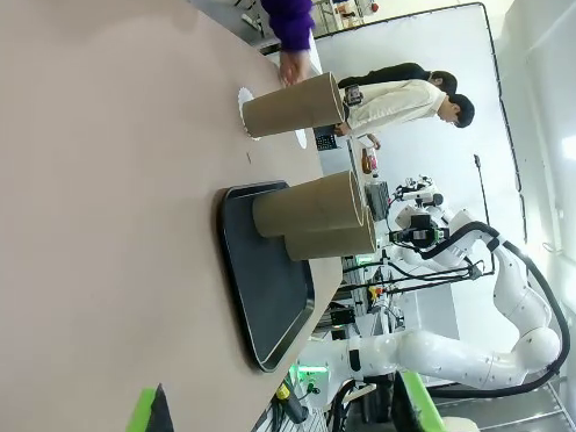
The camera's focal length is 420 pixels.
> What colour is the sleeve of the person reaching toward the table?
Purple
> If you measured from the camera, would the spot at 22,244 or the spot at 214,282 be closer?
spot at 22,244
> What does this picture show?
A sideways view of a table with brown cardboard-like cylinders, two of them on a black tray, with people and a white robot arm in the background.
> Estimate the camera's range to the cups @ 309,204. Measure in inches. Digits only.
23.7
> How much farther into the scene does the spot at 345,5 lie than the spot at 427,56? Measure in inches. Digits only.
22.5
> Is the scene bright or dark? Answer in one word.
Bright
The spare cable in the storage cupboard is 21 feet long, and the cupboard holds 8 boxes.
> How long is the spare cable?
21 feet
